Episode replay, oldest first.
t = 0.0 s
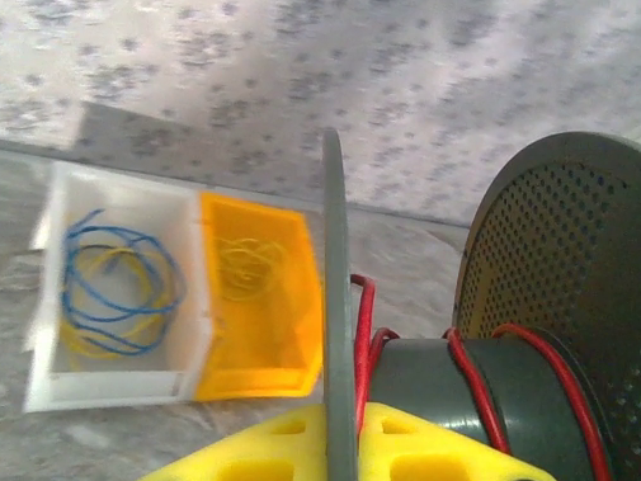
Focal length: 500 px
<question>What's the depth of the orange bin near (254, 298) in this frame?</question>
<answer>~53.1 centimetres</answer>
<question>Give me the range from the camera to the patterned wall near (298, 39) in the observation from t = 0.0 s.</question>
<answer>~45.3 centimetres</answer>
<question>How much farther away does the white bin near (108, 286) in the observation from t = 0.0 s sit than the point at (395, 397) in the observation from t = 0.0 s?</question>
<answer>~32.5 centimetres</answer>
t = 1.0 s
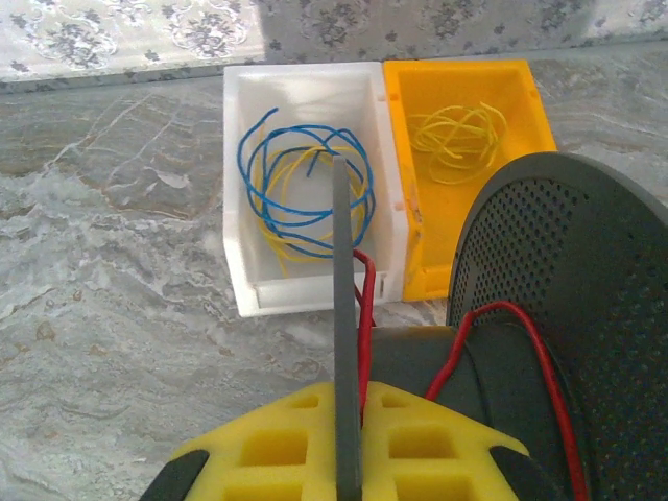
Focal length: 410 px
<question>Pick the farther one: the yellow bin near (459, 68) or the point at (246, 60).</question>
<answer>The point at (246, 60)</answer>
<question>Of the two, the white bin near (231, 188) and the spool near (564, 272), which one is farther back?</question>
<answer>The white bin</answer>
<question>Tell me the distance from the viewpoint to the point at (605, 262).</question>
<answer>~9.5 centimetres</answer>
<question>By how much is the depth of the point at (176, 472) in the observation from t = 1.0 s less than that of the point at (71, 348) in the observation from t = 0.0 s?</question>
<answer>33.1 centimetres</answer>
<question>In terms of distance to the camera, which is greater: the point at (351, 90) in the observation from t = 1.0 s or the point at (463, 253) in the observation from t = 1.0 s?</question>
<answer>The point at (351, 90) in the observation from t = 1.0 s</answer>
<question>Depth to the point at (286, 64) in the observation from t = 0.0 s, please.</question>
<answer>~47.5 centimetres</answer>
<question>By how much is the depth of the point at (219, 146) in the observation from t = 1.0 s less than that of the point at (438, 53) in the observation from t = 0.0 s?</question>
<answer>14.2 centimetres</answer>
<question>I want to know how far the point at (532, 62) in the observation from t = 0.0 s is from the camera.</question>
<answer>~56.4 centimetres</answer>
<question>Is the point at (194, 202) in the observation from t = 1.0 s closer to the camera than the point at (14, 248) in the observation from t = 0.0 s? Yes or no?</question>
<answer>Yes</answer>
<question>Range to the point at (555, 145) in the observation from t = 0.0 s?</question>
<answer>~13.3 centimetres</answer>
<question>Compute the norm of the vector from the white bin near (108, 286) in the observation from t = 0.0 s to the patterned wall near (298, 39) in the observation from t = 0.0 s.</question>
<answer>~27.9 centimetres</answer>
